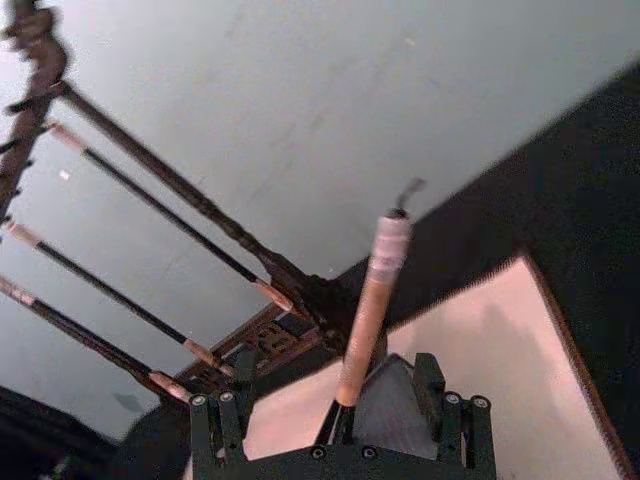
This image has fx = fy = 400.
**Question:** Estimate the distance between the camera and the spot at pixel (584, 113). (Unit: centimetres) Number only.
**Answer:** 34.9

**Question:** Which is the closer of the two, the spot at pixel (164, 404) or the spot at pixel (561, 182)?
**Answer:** spot at pixel (561, 182)

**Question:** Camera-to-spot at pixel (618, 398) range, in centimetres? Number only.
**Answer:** 19.3

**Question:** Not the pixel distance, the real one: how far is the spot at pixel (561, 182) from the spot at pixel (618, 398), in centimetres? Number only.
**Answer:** 18.5

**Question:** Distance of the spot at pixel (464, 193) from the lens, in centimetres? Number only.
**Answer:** 42.6

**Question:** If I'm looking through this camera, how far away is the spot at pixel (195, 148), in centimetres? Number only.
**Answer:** 46.2

